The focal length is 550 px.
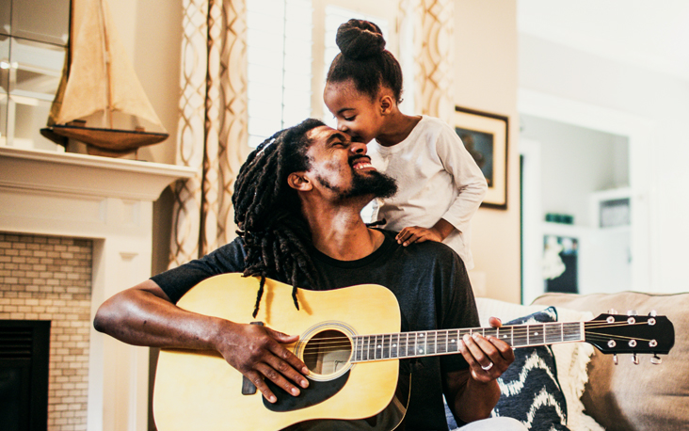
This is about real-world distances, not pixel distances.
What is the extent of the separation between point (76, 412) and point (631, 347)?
191cm

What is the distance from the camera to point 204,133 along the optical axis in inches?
89.0

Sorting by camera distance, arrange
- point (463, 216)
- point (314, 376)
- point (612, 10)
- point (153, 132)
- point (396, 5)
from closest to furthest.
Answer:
1. point (314, 376)
2. point (463, 216)
3. point (153, 132)
4. point (396, 5)
5. point (612, 10)

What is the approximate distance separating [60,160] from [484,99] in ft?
7.24

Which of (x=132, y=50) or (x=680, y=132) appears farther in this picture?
(x=680, y=132)

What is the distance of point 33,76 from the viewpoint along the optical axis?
2.06 meters

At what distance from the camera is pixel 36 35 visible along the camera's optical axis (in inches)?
82.0

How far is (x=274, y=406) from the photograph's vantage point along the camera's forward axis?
3.61ft

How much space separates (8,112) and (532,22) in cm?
372

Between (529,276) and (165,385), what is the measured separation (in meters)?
4.48

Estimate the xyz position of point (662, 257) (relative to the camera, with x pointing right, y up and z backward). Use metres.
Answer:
(2.84, -0.37, -4.88)

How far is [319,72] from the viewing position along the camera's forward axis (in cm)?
272

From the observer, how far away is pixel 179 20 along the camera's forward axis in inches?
94.0

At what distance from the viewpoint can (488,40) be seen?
315 cm

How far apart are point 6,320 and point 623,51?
487cm

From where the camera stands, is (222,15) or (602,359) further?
(222,15)

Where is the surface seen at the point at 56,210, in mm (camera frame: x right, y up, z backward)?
(-1034, 19, -1964)

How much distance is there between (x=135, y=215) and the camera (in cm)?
209

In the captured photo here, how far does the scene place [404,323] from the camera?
1.21 m

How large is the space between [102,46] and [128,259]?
0.81m

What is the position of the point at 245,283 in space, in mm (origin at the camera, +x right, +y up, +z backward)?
(-233, -160, -1280)

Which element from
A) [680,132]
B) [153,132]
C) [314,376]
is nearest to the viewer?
[314,376]

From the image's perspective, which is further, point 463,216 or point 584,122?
point 584,122
